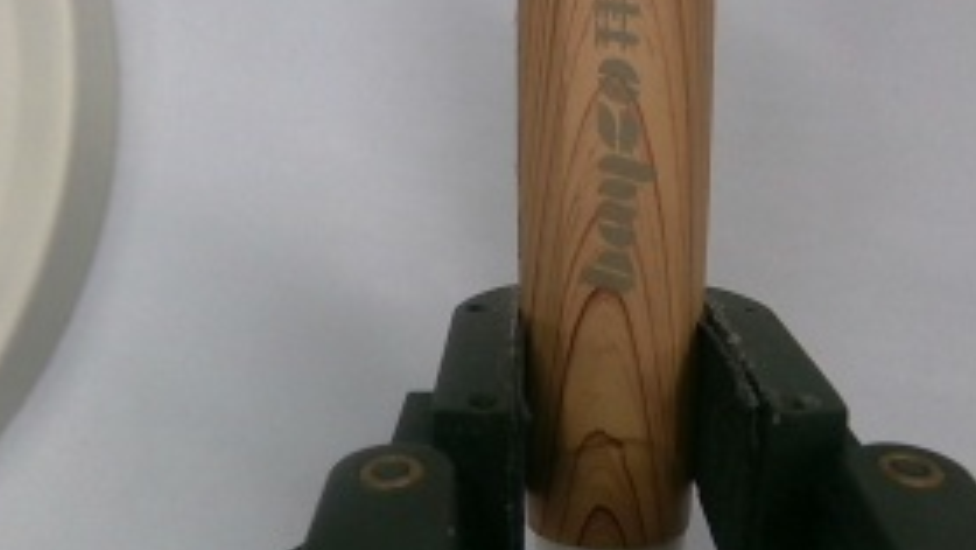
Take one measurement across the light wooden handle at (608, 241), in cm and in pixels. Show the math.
Real span ≈ 2.2 cm
Opposite edges: (522, 241), (704, 241)
Apparent span = 704 - 522 = 182 px
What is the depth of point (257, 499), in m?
0.147
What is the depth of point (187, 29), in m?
0.151
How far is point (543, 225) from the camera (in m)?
0.089
